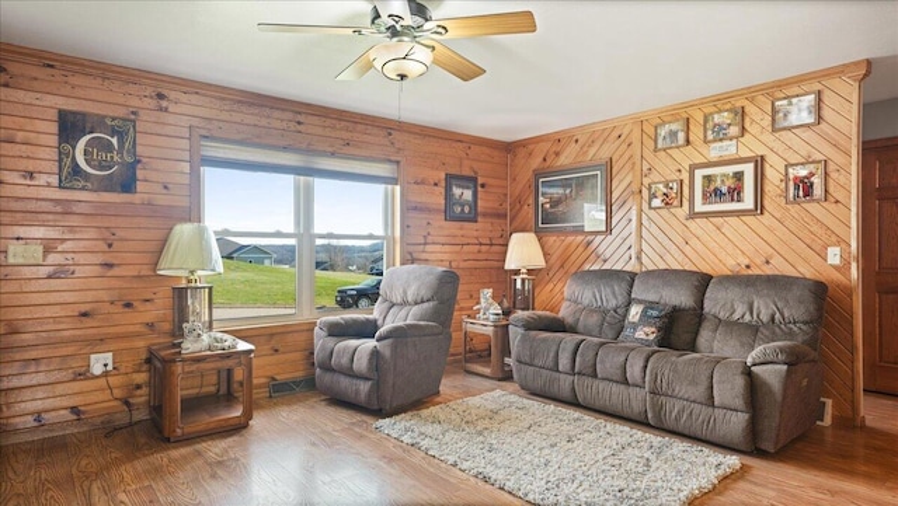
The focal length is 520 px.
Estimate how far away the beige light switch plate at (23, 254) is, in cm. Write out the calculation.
Edge pixels: (6, 253), (44, 254)
Physical span: about 23.0 cm
Span in the image = sqrt((44 - 6)^2 + (254 - 253)^2) = 38 px
Distance = focal length * physical span / span in the image = 520 * 23.0 / 38 = 314.7 cm
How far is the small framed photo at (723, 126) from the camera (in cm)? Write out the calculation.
Edge pixels: (703, 124), (743, 124)
Physical span: about 31.7 cm
Span in the image = 743 - 703 = 40 px
Distance = focal length * physical span / span in the image = 520 * 31.7 / 40 = 412.1 cm
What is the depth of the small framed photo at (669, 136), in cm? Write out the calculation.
Edge pixels: (654, 134), (688, 134)
Physical span: about 28.9 cm
Span in the image = 688 - 654 = 34 px
Distance = focal length * physical span / span in the image = 520 * 28.9 / 34 = 442.0 cm
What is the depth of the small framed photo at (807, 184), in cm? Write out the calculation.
Edge pixels: (806, 161), (806, 202)
Physical span: about 28.7 cm
Span in the image = 202 - 161 = 41 px
Distance = focal length * physical span / span in the image = 520 * 28.7 / 41 = 364.0 cm
